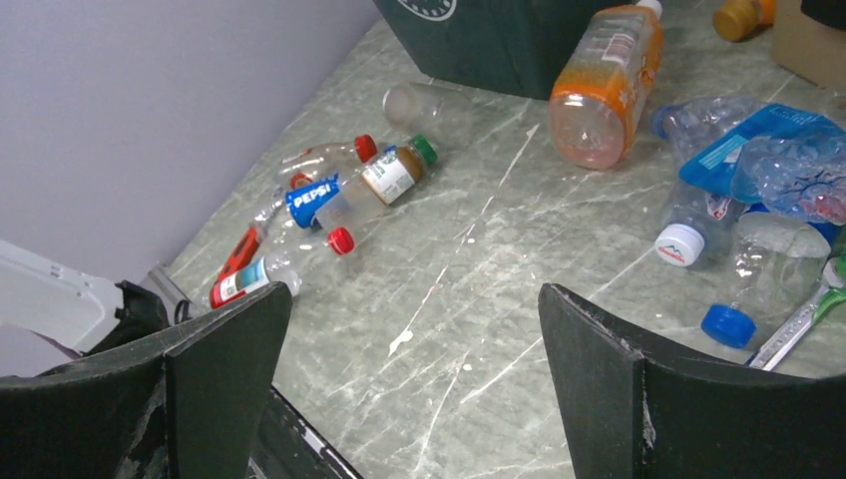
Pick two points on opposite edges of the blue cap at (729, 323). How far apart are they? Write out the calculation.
Actual span ≈ 2.7 cm
Edges: (720, 342), (737, 309)
Span in pixels = √((737 − 720)² + (342 − 309)²) = 37 px
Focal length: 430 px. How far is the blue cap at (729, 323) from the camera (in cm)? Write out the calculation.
Depth = focal length × actual span ÷ span in pixels = 430 × 2.7 ÷ 37 = 31.4 cm
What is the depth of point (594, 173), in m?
0.460
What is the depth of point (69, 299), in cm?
40.4
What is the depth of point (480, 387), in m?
0.390
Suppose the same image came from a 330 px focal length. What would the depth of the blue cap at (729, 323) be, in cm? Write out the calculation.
Depth = focal length × actual span ÷ span in pixels = 330 × 2.7 ÷ 37 = 24.1 cm
